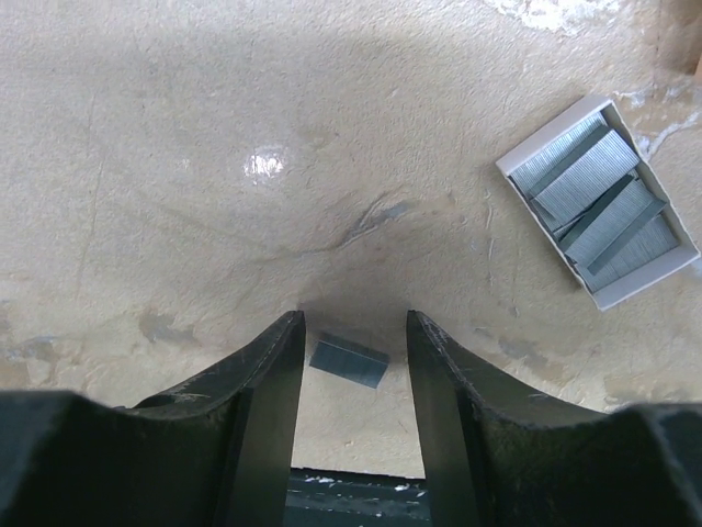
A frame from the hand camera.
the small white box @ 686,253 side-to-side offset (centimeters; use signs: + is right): +9
